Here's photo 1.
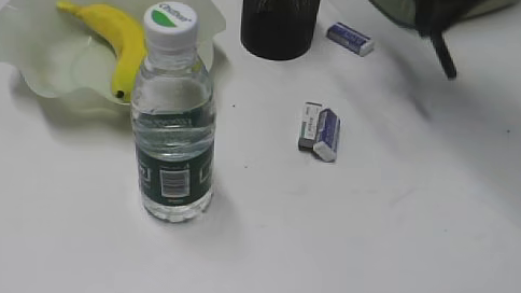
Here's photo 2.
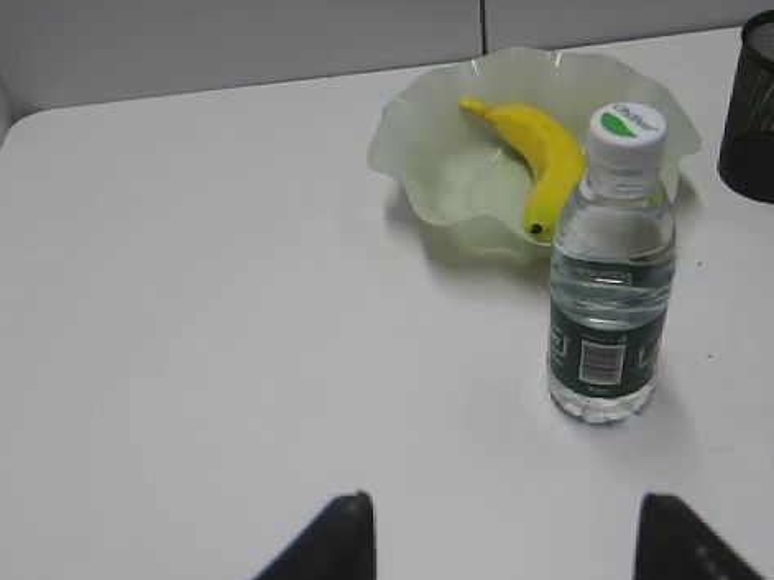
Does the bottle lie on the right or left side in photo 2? right
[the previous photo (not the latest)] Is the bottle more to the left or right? left
